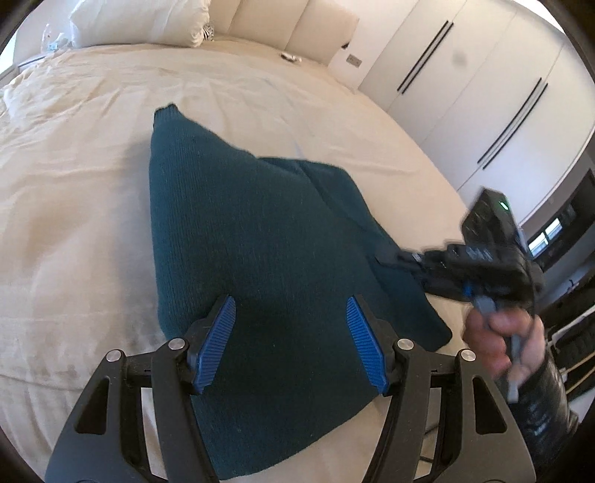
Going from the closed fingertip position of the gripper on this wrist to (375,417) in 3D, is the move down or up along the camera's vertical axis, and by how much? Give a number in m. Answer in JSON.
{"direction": "down", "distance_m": 0.121}

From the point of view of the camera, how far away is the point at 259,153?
11.50 inches

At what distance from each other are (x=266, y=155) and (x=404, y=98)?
6.984ft

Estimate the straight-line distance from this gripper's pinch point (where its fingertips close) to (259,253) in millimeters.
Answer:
33

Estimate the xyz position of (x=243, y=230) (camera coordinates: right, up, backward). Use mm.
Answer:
(-29, 5, -138)

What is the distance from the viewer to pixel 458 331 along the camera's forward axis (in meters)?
0.27

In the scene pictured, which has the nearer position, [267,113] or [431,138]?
[267,113]

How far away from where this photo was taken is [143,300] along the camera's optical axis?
133 mm

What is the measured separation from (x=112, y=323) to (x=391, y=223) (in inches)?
14.57

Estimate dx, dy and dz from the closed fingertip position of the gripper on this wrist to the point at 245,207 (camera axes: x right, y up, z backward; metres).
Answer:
(-0.030, 0.055, -0.017)

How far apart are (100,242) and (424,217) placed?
52.9 cm

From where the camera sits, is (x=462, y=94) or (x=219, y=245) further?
(x=462, y=94)

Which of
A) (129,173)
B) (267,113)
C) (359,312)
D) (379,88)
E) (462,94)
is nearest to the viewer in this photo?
(359,312)

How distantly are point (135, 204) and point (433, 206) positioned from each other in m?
0.60

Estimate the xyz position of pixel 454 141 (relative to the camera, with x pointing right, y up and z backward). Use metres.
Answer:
(1.317, 0.789, -1.395)

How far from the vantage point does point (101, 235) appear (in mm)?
137

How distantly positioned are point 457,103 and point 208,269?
2.13 m

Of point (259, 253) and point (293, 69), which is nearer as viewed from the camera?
point (259, 253)

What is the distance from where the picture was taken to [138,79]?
29.7 cm

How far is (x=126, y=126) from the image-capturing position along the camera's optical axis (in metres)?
0.21

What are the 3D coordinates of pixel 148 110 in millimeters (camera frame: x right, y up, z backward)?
(-213, 191, -252)

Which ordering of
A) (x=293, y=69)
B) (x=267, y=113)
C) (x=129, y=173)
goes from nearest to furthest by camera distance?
(x=129, y=173), (x=267, y=113), (x=293, y=69)

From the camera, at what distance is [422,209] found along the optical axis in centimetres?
45.1

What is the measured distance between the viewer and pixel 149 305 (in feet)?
0.44

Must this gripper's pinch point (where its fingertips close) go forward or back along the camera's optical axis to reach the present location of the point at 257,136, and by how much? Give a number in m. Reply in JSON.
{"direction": "forward", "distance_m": 0.188}

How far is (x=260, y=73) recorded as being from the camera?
0.59 meters

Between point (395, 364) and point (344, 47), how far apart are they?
7.838 ft
